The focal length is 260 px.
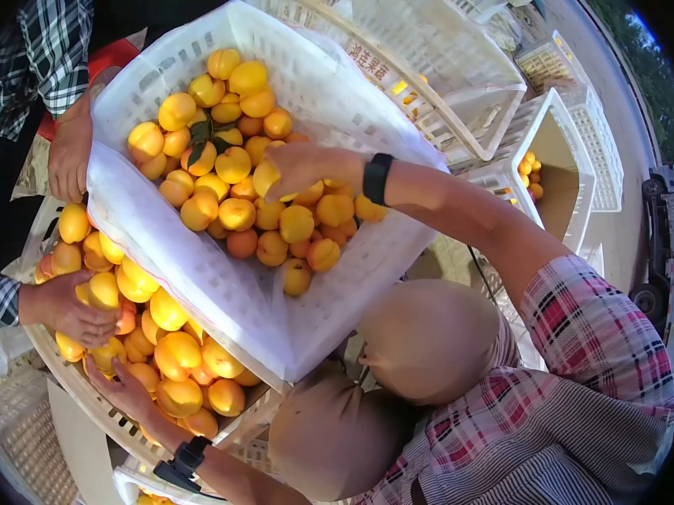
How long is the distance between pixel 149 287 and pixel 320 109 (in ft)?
1.31

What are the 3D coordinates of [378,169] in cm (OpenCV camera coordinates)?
(4.5, -9.0, 26.7)

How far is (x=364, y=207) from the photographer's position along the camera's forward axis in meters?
0.49

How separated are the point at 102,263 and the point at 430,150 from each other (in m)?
0.53

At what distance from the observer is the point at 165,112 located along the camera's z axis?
0.33 meters

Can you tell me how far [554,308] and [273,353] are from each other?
0.30 m

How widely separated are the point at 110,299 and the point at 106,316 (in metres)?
0.03

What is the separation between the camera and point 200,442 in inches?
9.93

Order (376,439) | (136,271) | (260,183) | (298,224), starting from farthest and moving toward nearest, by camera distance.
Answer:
(298,224) → (260,183) → (136,271) → (376,439)

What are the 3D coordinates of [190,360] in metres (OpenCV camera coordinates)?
(-0.210, 0.157, 0.306)

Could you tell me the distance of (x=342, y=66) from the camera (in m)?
0.28

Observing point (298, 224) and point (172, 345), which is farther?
point (298, 224)

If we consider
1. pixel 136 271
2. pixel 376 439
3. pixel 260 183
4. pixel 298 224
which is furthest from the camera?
pixel 298 224

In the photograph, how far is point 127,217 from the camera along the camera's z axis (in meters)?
0.23

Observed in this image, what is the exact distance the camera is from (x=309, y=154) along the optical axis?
302 millimetres

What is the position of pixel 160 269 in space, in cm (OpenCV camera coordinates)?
(-20.4, 1.8, 24.9)

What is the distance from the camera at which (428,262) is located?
0.70 m

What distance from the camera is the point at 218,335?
272mm

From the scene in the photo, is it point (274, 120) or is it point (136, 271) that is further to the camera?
point (274, 120)

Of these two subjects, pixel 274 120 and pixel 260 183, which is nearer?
pixel 260 183

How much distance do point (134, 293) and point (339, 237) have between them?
16.10 inches

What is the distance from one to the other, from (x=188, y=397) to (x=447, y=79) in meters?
0.94

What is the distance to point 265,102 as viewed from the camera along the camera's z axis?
44.2 cm
